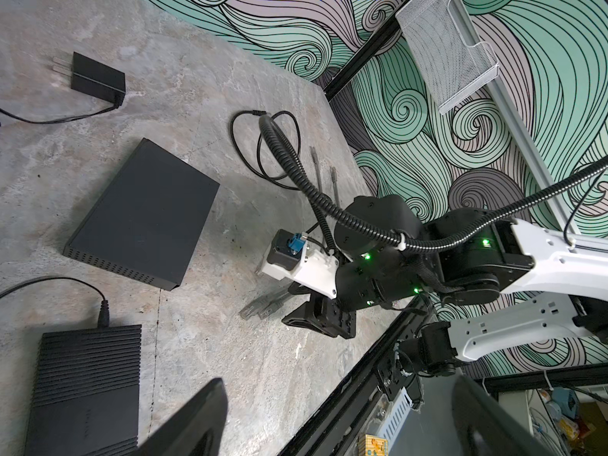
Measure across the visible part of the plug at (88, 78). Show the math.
Actual size ≈ 4.1 cm
Endpoints: (82, 93), (96, 61)
Size in the image = √((96 − 82)² + (93 − 61)²) = 35 px
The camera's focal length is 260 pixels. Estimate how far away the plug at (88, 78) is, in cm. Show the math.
Distance = focal length × actual size ÷ size in the image = 260 × 4.1 ÷ 35 = 30.5 cm
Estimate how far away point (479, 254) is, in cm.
23.9
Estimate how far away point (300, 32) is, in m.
0.690
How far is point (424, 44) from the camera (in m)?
0.675
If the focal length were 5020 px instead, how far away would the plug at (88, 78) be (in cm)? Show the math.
Distance = focal length × actual size ÷ size in the image = 5020 × 4.1 ÷ 35 = 588.1 cm
